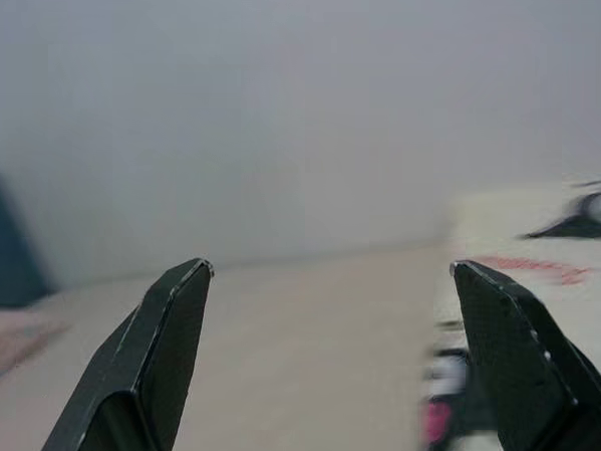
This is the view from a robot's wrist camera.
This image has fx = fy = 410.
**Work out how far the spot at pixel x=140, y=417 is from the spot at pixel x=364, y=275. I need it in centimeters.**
Approx. 78.6 centimeters

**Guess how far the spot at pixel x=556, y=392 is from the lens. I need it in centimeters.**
Approx. 6.8 centimeters

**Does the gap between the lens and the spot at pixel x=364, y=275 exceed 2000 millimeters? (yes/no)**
No

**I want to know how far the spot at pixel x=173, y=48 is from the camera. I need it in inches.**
Approx. 32.7 inches

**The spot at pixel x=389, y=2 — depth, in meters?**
Approx. 0.781 meters

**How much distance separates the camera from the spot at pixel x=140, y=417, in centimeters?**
Approx. 6.9 centimeters

